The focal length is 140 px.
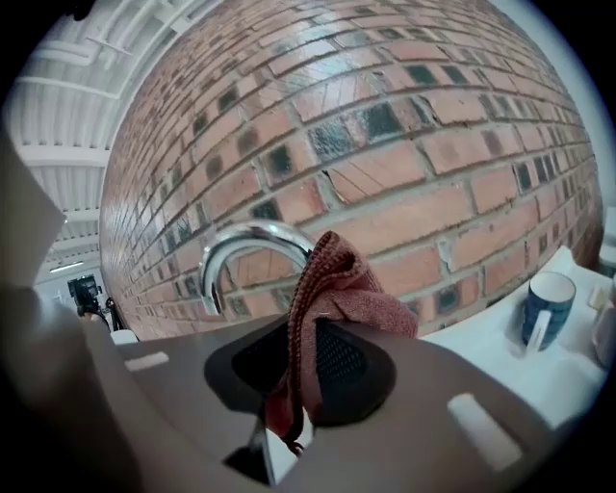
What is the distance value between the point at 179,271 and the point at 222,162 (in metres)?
0.271

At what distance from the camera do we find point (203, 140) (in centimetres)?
20.3

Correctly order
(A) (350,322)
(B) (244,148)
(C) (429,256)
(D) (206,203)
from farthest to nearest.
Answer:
1. (D) (206,203)
2. (B) (244,148)
3. (C) (429,256)
4. (A) (350,322)

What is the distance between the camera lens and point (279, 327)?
81mm

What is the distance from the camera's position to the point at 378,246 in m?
0.163

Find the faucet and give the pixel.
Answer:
[245, 232]

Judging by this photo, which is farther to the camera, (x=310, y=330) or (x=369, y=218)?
(x=369, y=218)

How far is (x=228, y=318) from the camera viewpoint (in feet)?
0.831

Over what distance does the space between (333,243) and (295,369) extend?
0.094 metres

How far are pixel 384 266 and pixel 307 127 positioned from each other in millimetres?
201

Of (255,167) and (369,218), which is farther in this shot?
(255,167)

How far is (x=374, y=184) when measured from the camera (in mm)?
153

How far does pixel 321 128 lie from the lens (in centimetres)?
15.5

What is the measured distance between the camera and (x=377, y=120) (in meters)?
0.136

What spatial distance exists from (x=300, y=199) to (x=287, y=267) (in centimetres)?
9.3

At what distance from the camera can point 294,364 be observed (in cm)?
8.5

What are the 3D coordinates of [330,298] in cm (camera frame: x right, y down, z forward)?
(1.5, 3.6, 9.1)

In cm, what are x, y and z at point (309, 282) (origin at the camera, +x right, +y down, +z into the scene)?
(0.2, 2.5, 9.1)
